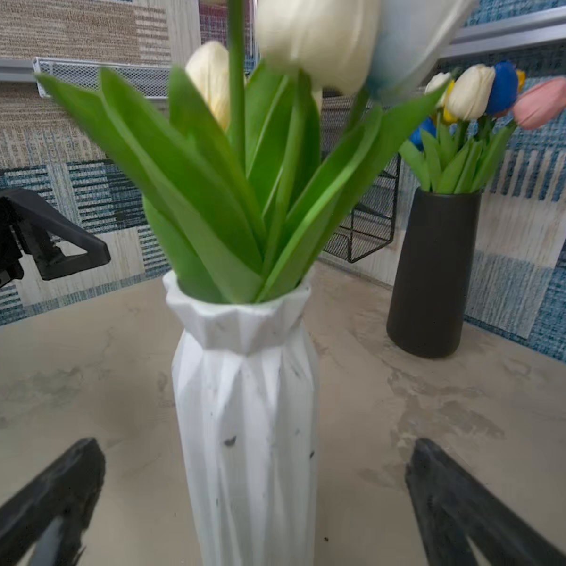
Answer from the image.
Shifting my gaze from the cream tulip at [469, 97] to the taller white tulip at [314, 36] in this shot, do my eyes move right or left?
left
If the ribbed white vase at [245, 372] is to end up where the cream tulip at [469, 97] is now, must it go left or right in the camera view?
right
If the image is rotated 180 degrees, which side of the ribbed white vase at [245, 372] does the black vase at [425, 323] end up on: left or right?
left
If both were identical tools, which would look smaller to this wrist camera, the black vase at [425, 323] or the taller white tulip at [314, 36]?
the black vase
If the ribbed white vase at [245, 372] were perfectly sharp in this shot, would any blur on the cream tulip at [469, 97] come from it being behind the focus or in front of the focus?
behind the focus
